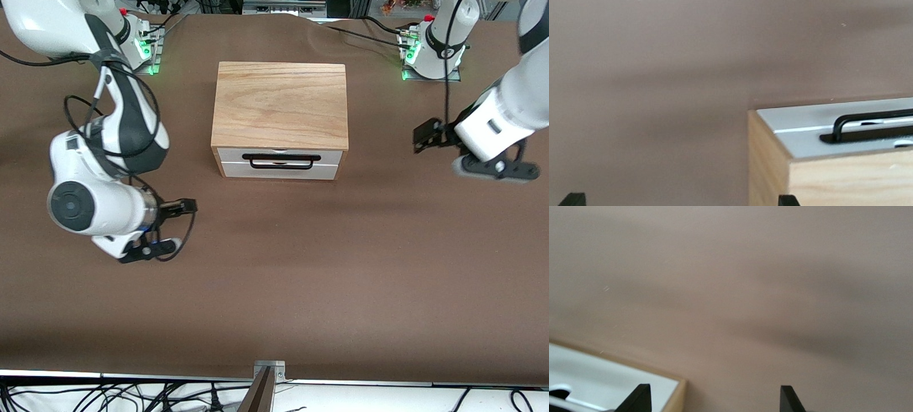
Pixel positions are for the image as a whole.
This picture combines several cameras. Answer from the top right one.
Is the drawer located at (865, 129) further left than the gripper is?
no

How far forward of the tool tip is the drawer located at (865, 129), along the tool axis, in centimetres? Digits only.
28.9

